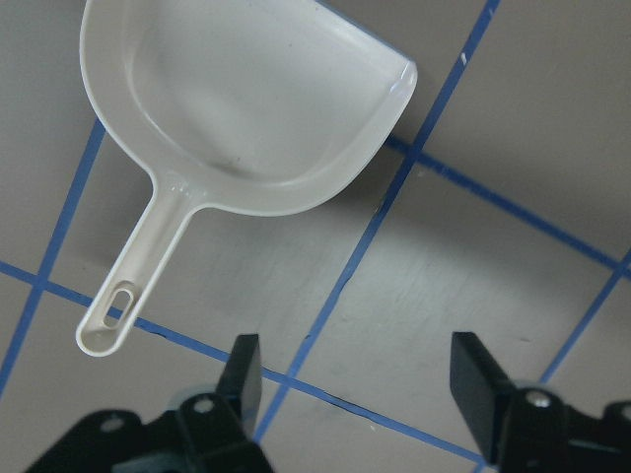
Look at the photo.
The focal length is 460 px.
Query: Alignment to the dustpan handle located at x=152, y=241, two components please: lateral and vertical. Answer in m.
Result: 0.133 m left, then 0.001 m up
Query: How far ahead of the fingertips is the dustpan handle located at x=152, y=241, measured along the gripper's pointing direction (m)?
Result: 0.160 m
